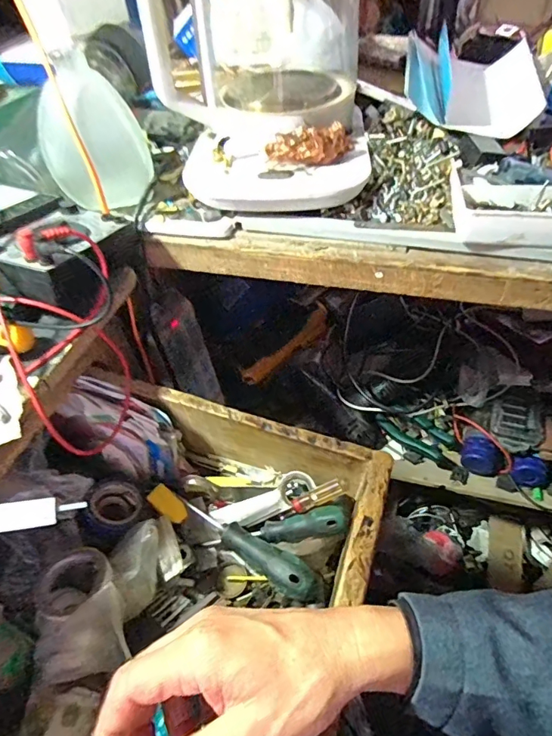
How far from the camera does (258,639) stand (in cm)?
25.1

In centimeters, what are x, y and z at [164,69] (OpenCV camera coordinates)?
(-9.6, -25.8, 39.7)

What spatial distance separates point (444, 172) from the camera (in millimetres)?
400

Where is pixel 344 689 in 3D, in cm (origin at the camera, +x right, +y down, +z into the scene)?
(3.6, 17.1, 24.4)

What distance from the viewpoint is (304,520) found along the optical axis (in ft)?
1.329

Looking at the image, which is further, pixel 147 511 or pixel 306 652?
pixel 147 511

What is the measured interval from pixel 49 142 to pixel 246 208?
18.9 cm

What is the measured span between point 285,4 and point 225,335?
432 mm

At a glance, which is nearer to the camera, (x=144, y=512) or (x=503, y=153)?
(x=503, y=153)

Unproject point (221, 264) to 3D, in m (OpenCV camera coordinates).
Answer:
(-0.050, -0.096, 0.426)

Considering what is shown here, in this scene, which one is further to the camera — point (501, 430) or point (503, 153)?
point (501, 430)

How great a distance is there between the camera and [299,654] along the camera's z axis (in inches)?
9.81

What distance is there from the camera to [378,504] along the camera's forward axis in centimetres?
36.2

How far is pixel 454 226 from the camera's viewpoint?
1.221 feet

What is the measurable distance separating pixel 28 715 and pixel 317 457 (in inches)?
11.71

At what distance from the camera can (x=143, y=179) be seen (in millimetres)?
435

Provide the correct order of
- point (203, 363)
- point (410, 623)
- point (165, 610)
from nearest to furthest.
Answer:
1. point (410, 623)
2. point (165, 610)
3. point (203, 363)

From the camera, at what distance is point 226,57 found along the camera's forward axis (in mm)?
511

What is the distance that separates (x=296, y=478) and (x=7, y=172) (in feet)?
1.329

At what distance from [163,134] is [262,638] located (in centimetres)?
49.2

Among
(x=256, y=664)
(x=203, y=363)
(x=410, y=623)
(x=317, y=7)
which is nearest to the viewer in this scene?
(x=256, y=664)

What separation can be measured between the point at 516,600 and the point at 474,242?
25.5 cm

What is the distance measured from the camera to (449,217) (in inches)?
14.90
